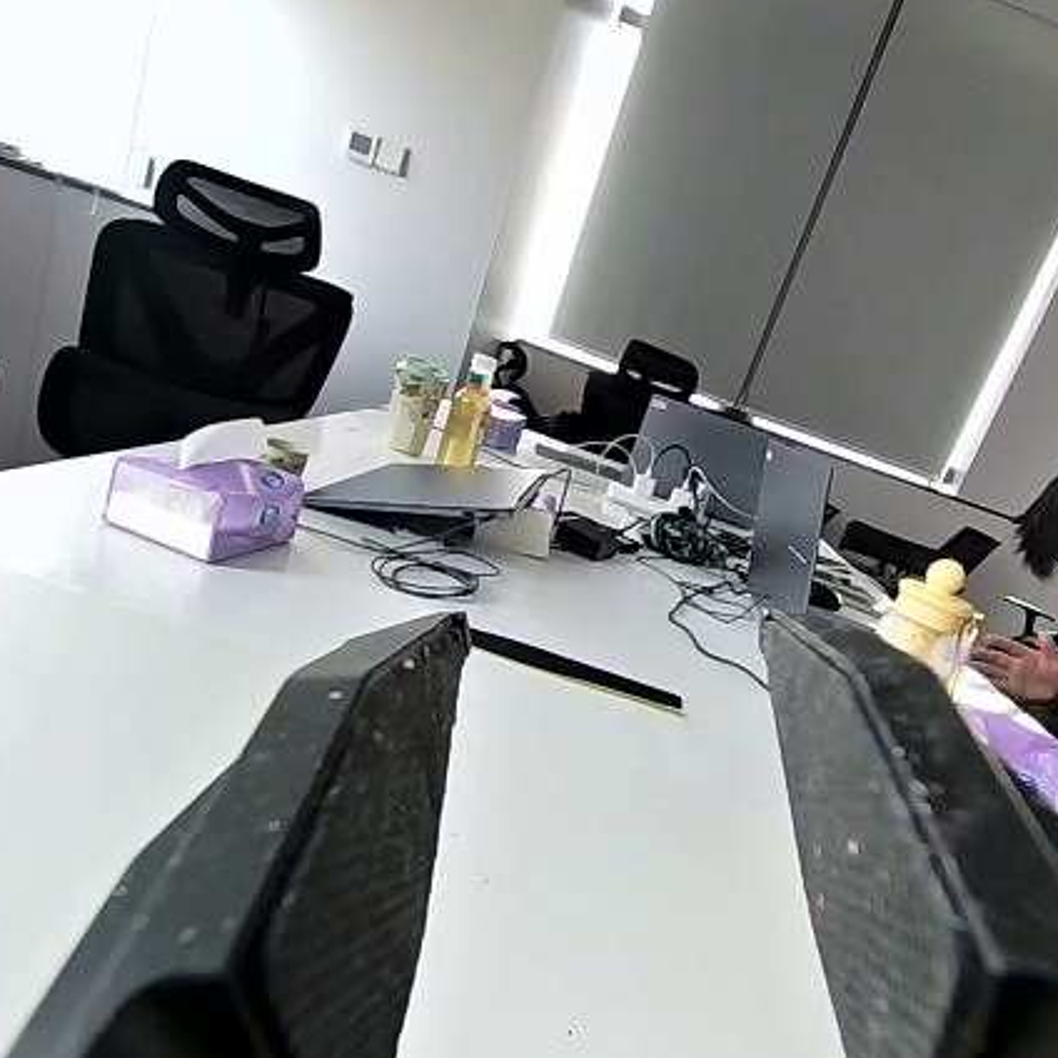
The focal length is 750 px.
in the image, relative to the purple tissue box at <210, 510>, is the laptop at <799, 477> left or right?
A) right
B) left
-> A)
depth relative to the camera, the laptop vs the purple tissue box at <210, 510>: farther or closer?
A) closer
B) farther
-> B)
In terms of width, is the purple tissue box at <210, 510> larger than 60 mm?
A) No
B) Yes
-> B)
